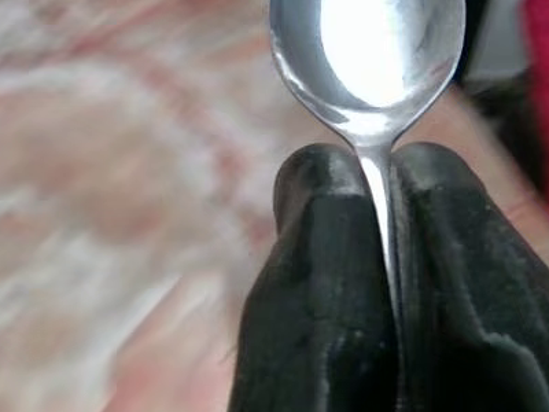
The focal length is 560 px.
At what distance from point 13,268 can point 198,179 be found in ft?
0.382

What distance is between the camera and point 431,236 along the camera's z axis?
0.226 feet

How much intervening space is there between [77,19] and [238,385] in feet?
1.723

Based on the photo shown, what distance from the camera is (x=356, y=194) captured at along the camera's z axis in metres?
0.080

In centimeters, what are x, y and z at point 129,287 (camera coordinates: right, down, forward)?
(-7.3, 4.1, 28.5)

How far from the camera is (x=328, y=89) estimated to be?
11.1cm

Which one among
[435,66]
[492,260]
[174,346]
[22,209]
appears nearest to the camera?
[492,260]

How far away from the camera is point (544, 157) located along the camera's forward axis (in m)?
0.820

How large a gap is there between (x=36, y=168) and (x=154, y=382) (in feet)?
0.568

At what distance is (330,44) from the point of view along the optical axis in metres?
0.112

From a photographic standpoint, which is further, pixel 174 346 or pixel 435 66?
pixel 174 346

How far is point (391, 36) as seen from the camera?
0.111 meters

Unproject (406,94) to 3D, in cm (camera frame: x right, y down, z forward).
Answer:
(2.7, -2.3, 11.0)

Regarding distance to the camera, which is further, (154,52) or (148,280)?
(154,52)

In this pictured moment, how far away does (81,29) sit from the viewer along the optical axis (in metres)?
0.502

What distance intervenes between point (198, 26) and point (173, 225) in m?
0.272

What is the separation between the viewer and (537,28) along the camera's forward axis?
0.841 meters
